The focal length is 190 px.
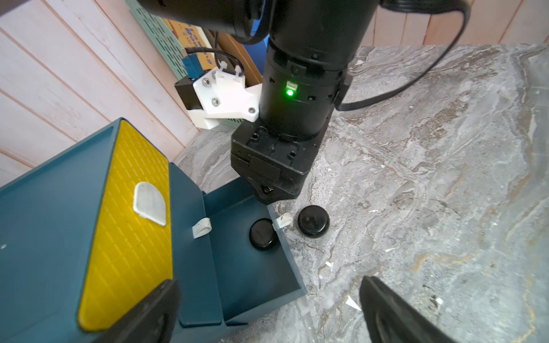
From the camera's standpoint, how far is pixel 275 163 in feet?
0.44

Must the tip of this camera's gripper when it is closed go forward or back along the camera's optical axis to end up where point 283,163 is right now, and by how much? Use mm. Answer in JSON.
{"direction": "forward", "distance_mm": 37}

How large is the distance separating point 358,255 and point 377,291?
20.9cm

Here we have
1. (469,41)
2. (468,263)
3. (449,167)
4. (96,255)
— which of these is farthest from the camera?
(469,41)

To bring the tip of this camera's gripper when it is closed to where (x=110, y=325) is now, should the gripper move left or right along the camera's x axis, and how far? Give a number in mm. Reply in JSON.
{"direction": "left", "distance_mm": 88}

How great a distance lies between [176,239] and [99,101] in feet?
1.25

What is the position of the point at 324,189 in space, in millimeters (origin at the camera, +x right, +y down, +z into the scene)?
(94, 23, 330)

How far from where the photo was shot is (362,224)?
0.28 metres

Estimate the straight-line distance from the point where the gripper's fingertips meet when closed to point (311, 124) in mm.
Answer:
94

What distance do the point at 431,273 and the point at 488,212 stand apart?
0.11 metres

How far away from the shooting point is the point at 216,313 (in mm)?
201

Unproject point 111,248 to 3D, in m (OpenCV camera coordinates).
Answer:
(-0.105, 0.045, 0.127)

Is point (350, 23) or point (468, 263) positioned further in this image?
point (468, 263)

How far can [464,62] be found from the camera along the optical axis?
37.5 centimetres

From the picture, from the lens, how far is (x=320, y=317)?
24.3 cm

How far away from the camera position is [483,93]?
0.33 meters

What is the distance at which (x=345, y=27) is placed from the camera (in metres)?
0.09

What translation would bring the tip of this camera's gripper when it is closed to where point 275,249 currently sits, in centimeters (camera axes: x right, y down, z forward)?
(0.9, 5.5, 19.4)

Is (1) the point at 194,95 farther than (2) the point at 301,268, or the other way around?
(2) the point at 301,268

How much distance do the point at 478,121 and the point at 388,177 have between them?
0.558 feet

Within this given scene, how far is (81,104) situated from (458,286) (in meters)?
0.65

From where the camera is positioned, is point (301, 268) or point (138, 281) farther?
point (301, 268)

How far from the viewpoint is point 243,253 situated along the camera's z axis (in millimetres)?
306

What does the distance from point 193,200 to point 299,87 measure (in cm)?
21.6

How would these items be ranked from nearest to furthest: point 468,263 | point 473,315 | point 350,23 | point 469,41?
point 350,23, point 473,315, point 468,263, point 469,41

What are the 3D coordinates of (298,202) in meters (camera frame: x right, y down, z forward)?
(0.050, 0.044, 0.333)

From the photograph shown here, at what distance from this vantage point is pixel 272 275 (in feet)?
0.90
